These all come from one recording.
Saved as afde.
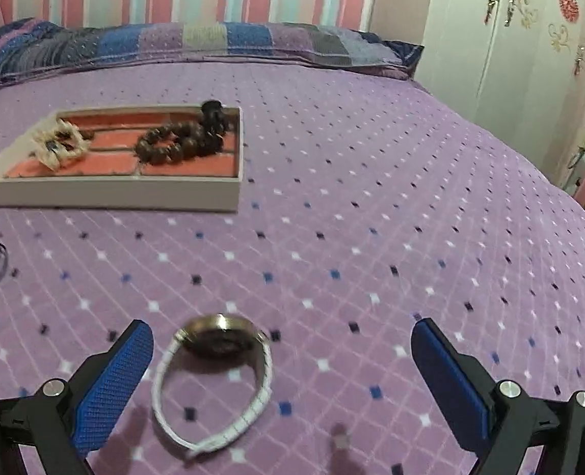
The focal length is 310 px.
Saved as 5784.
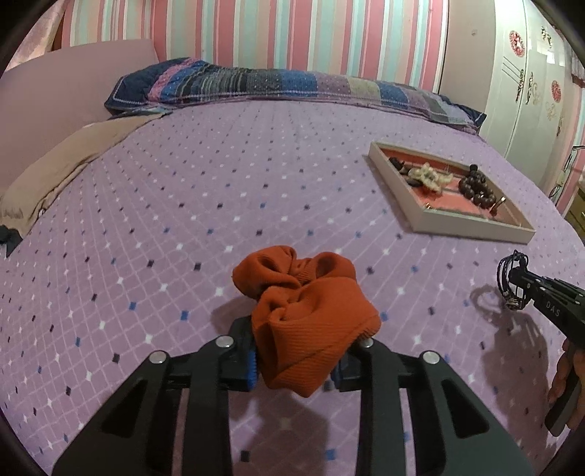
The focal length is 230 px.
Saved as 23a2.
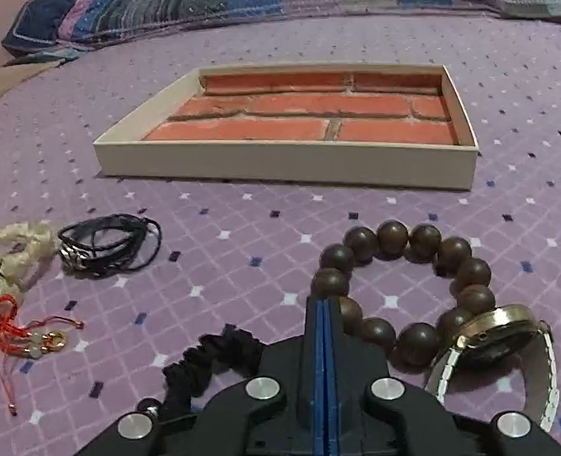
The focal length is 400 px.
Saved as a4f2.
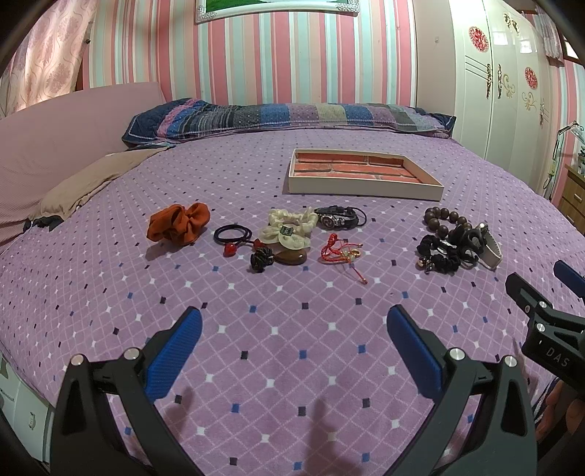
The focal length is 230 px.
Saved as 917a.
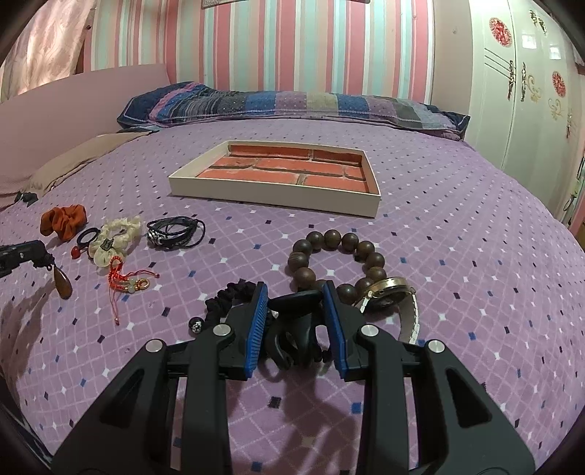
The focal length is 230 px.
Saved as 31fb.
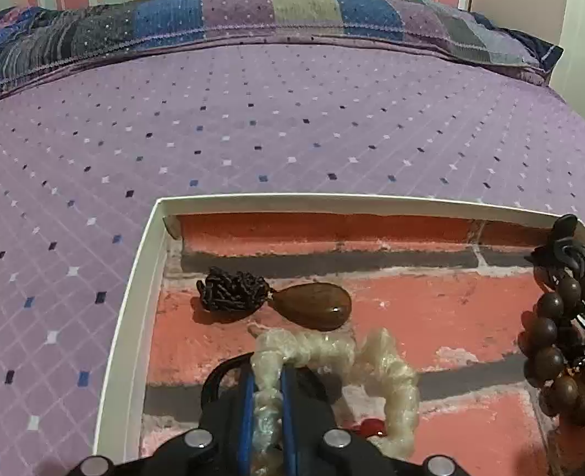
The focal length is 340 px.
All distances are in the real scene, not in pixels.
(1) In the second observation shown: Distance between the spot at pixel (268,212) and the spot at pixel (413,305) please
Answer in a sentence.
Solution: The estimated distance from the spot at pixel (413,305) to the spot at pixel (268,212) is 0.187 m.
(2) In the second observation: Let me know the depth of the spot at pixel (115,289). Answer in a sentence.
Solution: The distance between the camera and the spot at pixel (115,289) comes out to 0.164 m.
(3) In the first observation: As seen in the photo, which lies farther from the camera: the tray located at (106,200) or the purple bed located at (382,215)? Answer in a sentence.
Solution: For the tray located at (106,200) versus the purple bed located at (382,215), the deeper object is the purple bed.
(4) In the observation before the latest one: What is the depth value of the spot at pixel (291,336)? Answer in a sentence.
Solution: The camera is separated from the spot at pixel (291,336) by 0.114 m.
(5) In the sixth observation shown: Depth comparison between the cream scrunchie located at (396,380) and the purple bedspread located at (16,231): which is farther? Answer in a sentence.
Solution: Looking at the cream scrunchie located at (396,380) and the purple bedspread located at (16,231), the one further back is the purple bedspread.
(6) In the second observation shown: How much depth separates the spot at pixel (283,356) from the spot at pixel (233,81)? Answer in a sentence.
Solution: The front-to-back separation from the spot at pixel (283,356) back to the spot at pixel (233,81) is 0.770 m.
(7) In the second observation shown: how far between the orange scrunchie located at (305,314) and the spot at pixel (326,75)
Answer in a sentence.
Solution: The vector from the orange scrunchie located at (305,314) to the spot at pixel (326,75) has a length of 1.170 m.
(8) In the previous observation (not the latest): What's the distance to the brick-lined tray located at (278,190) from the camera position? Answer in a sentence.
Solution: The brick-lined tray located at (278,190) is at a depth of 0.306 m.
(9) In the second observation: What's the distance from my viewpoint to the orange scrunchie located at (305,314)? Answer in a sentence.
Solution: The z-distance from the camera to the orange scrunchie located at (305,314) is 0.082 m.
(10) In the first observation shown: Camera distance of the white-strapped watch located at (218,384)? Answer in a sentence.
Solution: The camera sees the white-strapped watch located at (218,384) at a depth of 0.161 m.
